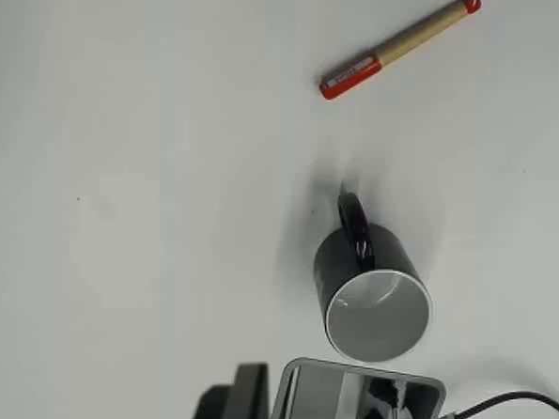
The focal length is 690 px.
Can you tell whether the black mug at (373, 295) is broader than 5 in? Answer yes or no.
No
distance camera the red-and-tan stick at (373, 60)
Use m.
0.509 m
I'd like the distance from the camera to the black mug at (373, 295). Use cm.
58.7 cm
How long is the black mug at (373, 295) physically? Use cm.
11.5 cm
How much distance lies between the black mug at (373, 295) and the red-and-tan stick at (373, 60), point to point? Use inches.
7.4 in
